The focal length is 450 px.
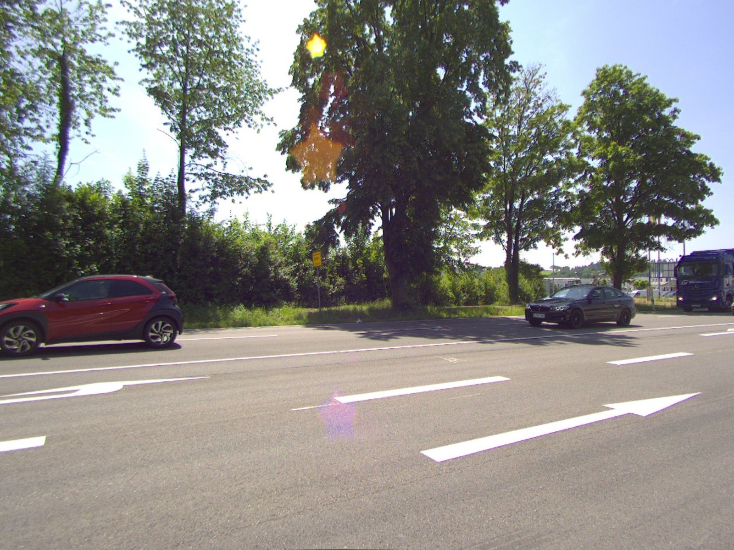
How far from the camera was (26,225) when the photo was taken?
16443mm

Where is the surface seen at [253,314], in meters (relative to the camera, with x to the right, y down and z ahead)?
(-4.96, 1.66, 19.32)

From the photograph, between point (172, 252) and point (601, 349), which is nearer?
point (601, 349)

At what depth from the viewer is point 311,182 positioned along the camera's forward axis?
23755 millimetres

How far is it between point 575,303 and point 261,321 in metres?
11.3

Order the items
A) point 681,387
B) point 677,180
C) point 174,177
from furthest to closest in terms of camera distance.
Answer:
point 677,180 → point 174,177 → point 681,387

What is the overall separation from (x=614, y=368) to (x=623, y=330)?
741 centimetres

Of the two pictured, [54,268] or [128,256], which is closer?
[54,268]

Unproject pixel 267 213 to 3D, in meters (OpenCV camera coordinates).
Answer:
(-5.70, -3.36, 25.57)

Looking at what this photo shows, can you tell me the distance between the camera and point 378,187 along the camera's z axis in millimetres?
19014

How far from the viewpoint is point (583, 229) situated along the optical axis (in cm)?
3381

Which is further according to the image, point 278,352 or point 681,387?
point 278,352

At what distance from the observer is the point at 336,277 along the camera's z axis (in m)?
26.1

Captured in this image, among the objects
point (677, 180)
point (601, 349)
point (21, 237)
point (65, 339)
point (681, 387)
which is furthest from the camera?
point (677, 180)

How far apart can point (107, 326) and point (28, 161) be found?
10.2m

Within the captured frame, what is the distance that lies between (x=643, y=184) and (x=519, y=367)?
36.2m

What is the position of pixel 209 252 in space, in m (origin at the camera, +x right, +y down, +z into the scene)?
(-7.38, -1.00, 20.82)

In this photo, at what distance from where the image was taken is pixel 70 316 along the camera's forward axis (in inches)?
330

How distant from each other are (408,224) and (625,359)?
14790mm

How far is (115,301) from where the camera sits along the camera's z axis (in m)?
8.94

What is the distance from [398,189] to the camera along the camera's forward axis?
849 inches

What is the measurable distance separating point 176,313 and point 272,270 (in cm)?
1250

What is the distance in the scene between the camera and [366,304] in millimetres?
23187
